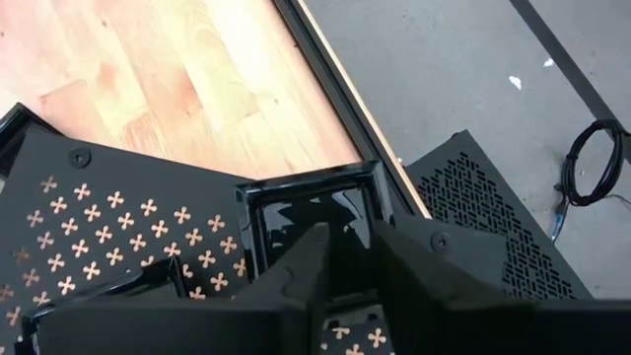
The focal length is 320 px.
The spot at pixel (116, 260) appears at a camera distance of 13.4 cm.
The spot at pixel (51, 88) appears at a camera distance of 31.3 cm.
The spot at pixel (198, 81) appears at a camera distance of 32.0 cm.
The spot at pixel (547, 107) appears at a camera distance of 126.2 cm.
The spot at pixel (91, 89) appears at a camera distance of 31.4 cm.
